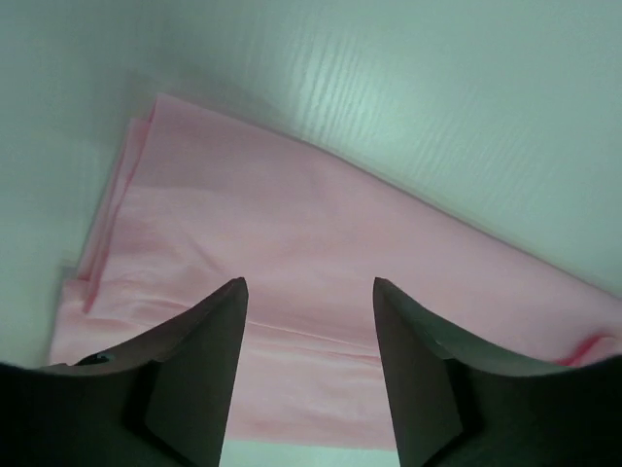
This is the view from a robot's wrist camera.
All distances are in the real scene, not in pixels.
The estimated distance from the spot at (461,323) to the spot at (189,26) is twenty-five centimetres.
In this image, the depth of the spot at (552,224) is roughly twenty-five centimetres.
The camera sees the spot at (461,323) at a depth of twenty-eight centimetres.
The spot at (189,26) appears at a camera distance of fourteen centimetres.
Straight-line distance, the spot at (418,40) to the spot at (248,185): ten centimetres.
